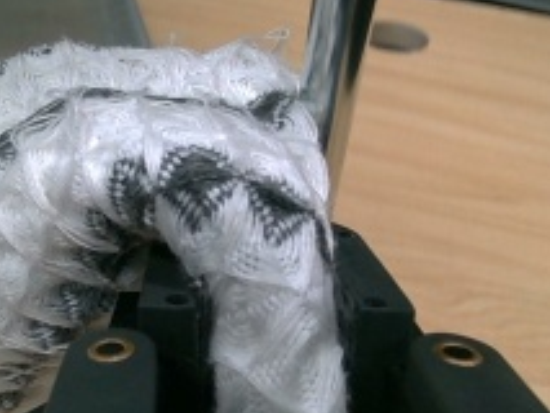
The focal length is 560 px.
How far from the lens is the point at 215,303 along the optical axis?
78 millimetres

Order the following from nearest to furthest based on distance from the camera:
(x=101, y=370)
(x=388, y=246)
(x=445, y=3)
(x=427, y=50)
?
(x=101, y=370) < (x=388, y=246) < (x=427, y=50) < (x=445, y=3)

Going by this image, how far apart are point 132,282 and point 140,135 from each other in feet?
0.086

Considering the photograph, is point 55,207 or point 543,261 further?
point 543,261

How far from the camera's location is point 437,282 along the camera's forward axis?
23.4cm

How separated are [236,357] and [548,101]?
1.084 ft

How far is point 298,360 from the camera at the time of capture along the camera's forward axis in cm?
7.6

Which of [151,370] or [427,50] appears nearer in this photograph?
[151,370]

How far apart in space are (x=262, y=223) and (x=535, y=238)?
8.47 inches

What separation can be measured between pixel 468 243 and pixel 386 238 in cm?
3.5

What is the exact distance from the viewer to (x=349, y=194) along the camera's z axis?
0.891 feet

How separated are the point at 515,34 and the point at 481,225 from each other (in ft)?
0.707

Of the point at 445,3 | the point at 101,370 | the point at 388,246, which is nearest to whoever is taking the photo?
the point at 101,370

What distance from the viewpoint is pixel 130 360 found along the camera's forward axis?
6.6 centimetres

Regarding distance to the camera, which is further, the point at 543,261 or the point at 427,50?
the point at 427,50

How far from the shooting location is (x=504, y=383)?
68 mm

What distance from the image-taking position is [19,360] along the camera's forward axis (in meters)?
0.097

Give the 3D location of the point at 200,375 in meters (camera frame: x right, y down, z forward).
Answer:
(-0.010, 0.024, 0.076)

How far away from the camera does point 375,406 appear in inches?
3.13

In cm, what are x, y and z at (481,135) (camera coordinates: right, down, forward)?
(10.9, -3.7, 31.9)

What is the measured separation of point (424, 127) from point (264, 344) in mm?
264

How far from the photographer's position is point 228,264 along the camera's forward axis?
0.255ft

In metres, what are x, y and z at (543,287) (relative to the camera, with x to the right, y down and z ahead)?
(0.106, 0.033, 0.237)
